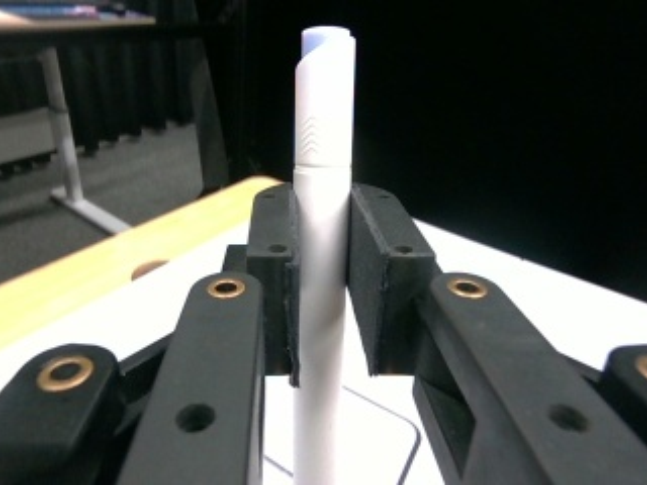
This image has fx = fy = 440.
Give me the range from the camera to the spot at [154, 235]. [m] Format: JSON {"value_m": 0.446}
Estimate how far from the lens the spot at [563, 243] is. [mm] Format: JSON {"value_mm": 645}
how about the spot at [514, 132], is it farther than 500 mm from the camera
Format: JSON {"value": true}
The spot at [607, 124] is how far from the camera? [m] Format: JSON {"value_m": 0.569}
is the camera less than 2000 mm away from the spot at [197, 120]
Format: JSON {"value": true}
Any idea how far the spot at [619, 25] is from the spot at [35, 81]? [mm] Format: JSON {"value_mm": 1977}
